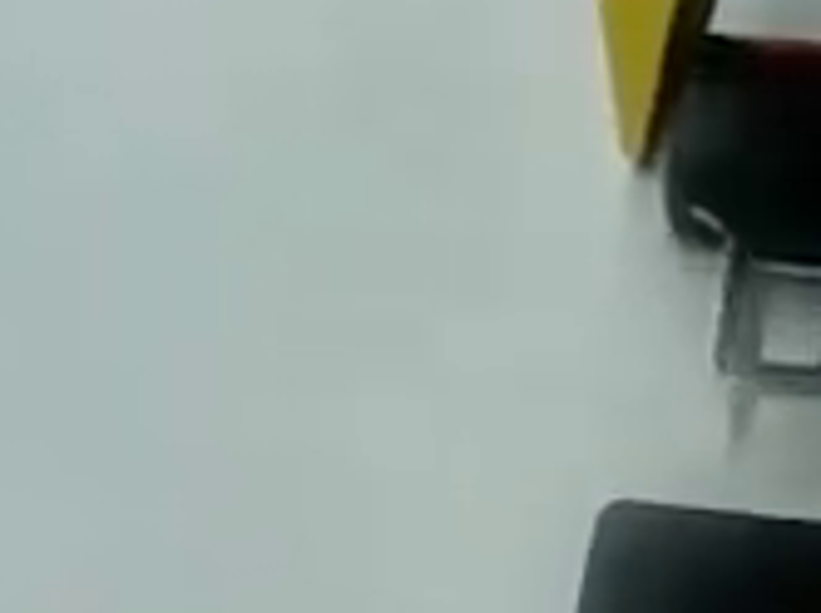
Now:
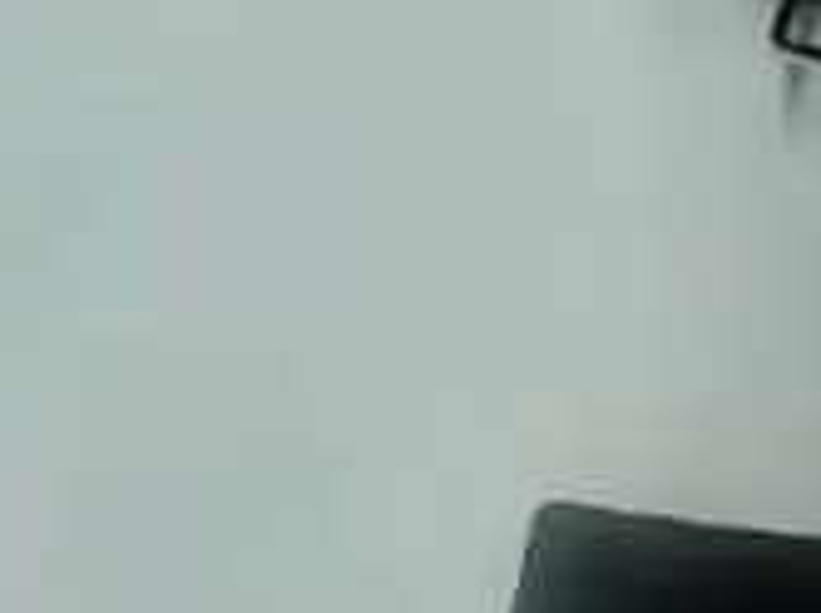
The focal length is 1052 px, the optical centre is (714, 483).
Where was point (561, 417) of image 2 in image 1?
[595, 440]
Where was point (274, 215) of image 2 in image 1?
[296, 260]
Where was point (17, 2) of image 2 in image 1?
[22, 67]
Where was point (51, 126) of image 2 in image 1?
[65, 183]
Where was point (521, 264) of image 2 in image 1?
[545, 298]
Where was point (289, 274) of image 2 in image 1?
[314, 315]
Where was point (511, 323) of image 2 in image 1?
[540, 354]
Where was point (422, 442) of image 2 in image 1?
[458, 469]
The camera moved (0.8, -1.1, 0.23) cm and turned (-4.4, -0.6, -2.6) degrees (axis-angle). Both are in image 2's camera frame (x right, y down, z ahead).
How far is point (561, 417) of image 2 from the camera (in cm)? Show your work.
Match in image 1: (595, 440)
Lens distortion: small
Corrected for the turn = (595, 440) rotated by (4.4, 0.6, 2.6) degrees = (609, 354)
Parallax in y = 354 - 417 = -63 px
Pixels from centre = 354 - 483 = -129 px
Depth = (focal length * move down - pixels from centre * move ahead) / parallax = (1052 * (-1.1) - (-129) * 0.23) / (-63) = (-1157.2 - (-29.67)) / (-63) = -1127.53 / (-63) = 17.9 cm
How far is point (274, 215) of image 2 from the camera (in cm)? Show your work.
Match in image 1: (296, 260)
Lens distortion: too large to triangulate
Depth by eye ≈ 20.4 cm
